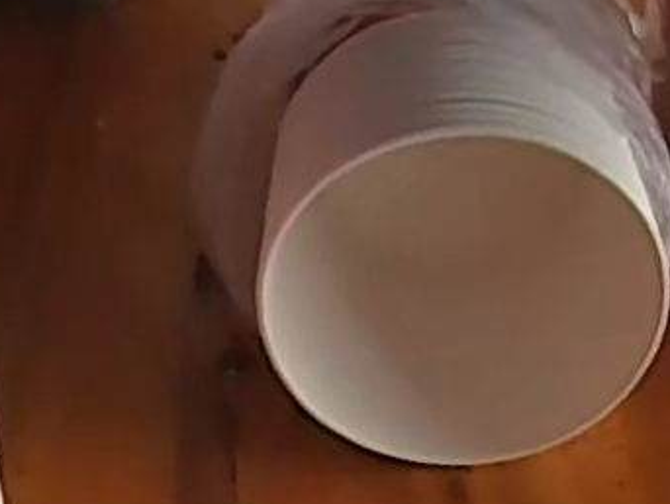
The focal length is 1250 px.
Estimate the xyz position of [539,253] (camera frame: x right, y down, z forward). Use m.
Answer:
(0.107, 0.001, 0.647)

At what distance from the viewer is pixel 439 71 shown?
0.505m

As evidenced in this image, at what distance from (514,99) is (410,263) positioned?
15.1 centimetres

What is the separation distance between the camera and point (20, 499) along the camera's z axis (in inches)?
20.44

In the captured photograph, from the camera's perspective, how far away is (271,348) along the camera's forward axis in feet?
1.680

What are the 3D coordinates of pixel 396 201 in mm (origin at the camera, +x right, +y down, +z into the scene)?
(33, -27, 658)

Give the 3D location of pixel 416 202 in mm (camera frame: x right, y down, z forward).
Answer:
(43, -26, 660)

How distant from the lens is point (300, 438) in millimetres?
555

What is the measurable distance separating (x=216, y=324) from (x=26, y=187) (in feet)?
0.476

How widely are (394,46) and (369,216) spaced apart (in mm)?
131

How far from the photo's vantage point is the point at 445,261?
0.639 metres

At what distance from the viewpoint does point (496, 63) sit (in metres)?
0.509

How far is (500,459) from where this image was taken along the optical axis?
557 mm

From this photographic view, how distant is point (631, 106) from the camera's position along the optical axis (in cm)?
54.0

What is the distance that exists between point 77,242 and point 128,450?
0.478ft

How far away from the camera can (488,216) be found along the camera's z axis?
2.172 feet
